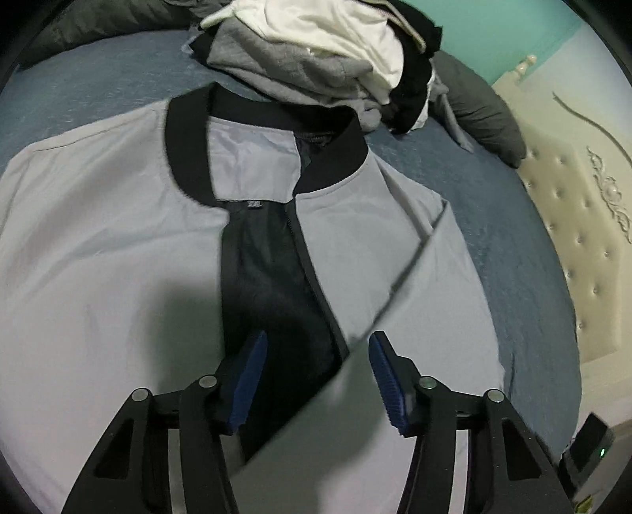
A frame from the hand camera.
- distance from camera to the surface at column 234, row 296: 5 in.
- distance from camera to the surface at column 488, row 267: 13 in.
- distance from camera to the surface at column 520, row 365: 11 in.
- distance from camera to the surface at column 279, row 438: 4 in.
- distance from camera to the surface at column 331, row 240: 7 in.
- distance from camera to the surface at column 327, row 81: 9 in.
